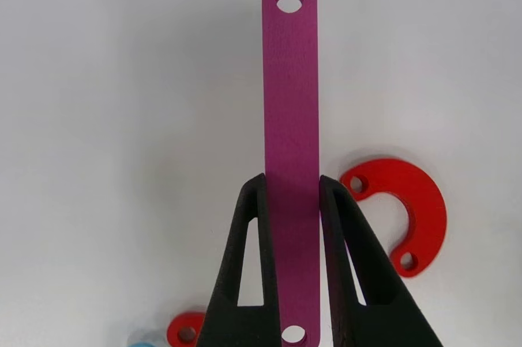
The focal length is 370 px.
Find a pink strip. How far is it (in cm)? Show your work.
Position in the image: (289, 29)
Edges: (267, 180), (318, 179)
Size in pixels = sqrt((318 - 267)^2 + (180 - 179)^2) = 51 px
True size ≈ 1.7 cm
Distance = focal length * true size / size in pixels = 370 * 1.7 / 51 = 12.3 cm
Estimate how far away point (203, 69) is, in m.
0.199
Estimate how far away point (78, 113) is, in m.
0.194
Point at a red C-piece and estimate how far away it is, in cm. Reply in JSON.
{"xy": [386, 175], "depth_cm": 19.9}
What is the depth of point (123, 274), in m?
0.196
